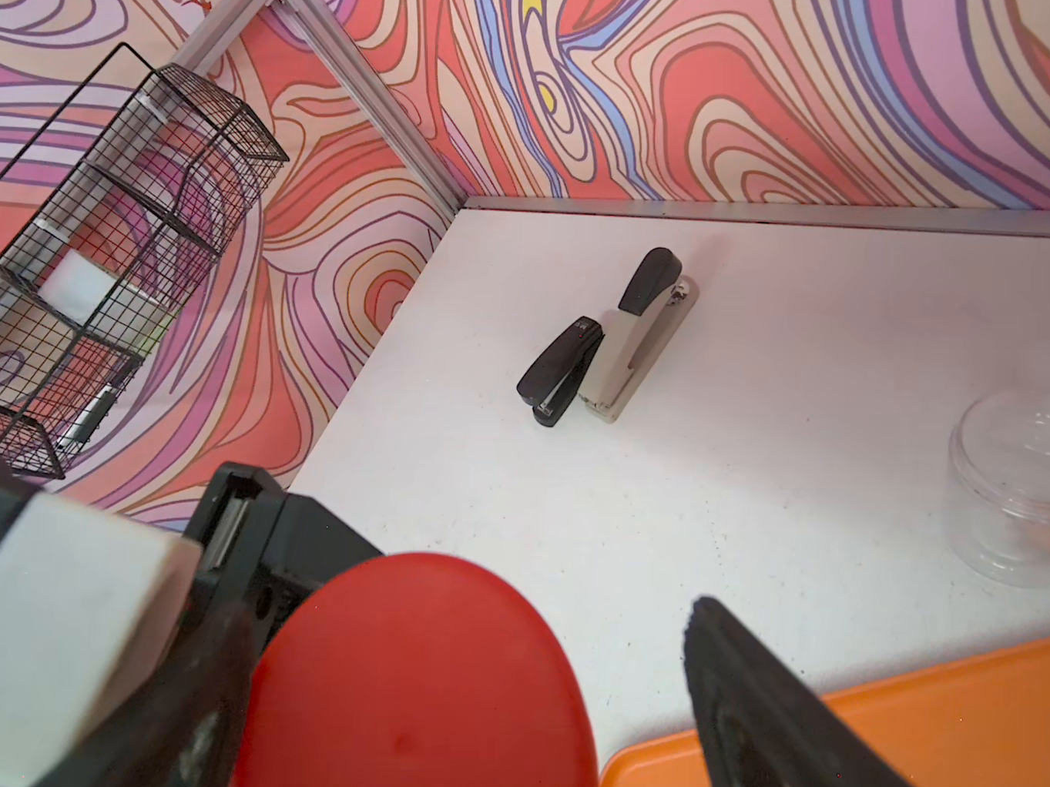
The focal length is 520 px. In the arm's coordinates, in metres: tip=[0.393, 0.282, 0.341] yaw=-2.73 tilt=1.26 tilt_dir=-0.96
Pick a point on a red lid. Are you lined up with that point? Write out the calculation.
Red lid: at (416, 671)
Where the gripper would land if lowered vertically: (486, 633)
Error right in the picture ≈ -0.010 m
Error up in the picture ≈ -0.006 m
Picture right, in the arm's axes = (cos(yaw), sin(yaw)) = (cos(-2.73), sin(-2.73)) = (-0.916, -0.400)
Picture up, in the arm's axes = (-sin(yaw), cos(yaw)) = (0.400, -0.916)
Move = error right · picture right + error up · picture up = -0.010 · (-0.916, -0.400) + (-0.006) · (0.400, -0.916) = (0.007, 0.009) m
Target = tip + move = (0.393, 0.282) + (0.007, 0.009) = (0.400, 0.291) m
Distance to move = √(0.007² + 0.009²) = 0.011 m
Lined up (within 0.02 m)? 0.011 < 0.02, so yes
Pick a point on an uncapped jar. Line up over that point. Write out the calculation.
Uncapped jar: at (1040, 490)
Where the gripper would land if lowered vertically: (486, 633)
Error right in the picture ≈ 0.151 m
Error up in the picture ≈ 0.077 m
Picture right, in the arm's axes = (cos(yaw), sin(yaw)) = (cos(-2.73), sin(-2.73)) = (-0.916, -0.400)
Picture up, in the arm's axes = (-sin(yaw), cos(yaw)) = (0.400, -0.916)
Move = error right · picture right + error up · picture up = 0.151 · (-0.916, -0.400) + 0.077 · (0.400, -0.916) = (-0.108, -0.131) m
Target = tip + move = (0.393, 0.282) + (-0.108, -0.131) = (0.285, 0.151) m
Distance to move = √((-0.108)² + (-0.131)²) = 0.170 m
Lined up before the move (within 0.02 m)? 0.170 ≥ 0.02, so no
